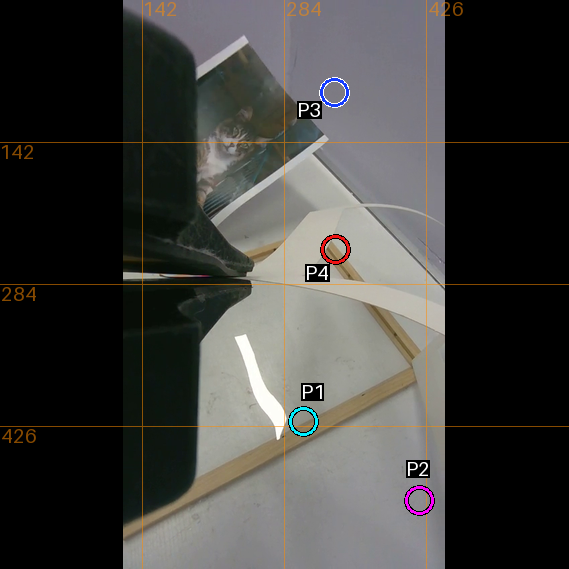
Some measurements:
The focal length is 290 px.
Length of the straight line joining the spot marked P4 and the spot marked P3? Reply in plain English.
419 millimeters
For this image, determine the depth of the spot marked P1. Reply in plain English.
Its depth is about 391 millimeters.
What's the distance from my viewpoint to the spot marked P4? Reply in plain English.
The camera is 574 millimeters from the spot marked P4.
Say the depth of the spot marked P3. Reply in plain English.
The camera is 703 millimeters from the spot marked P3.
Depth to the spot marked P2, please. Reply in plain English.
The spot marked P2 sits about 339 millimeters away.
